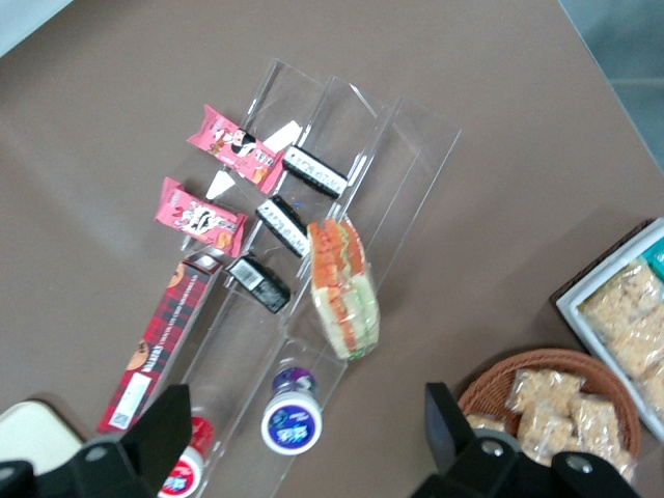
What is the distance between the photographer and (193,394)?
0.589 meters

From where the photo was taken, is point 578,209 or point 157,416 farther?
point 578,209

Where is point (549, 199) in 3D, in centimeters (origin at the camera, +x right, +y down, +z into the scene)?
(32.0, -7.5, 59.8)

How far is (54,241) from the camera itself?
1.837 ft

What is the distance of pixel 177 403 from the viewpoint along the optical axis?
0.128 meters

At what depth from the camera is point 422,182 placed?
584 millimetres

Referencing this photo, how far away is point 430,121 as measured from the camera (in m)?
0.574

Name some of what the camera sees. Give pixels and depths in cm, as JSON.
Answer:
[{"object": "blue-lidded cup", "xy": [292, 423], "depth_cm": 36.8}, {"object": "sandwich", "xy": [342, 285], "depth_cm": 33.4}]

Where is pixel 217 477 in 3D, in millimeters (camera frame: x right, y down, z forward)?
(-184, 353, 613)

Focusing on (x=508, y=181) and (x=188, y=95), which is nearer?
(x=188, y=95)

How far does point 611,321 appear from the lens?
0.552 meters

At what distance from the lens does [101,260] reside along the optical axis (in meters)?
0.567

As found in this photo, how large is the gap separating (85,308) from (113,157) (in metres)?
0.221

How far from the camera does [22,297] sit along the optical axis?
56.5cm

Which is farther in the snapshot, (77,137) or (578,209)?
(578,209)

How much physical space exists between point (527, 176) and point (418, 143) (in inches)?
6.78

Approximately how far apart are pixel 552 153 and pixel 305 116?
36.8 cm

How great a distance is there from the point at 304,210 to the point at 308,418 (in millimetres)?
297
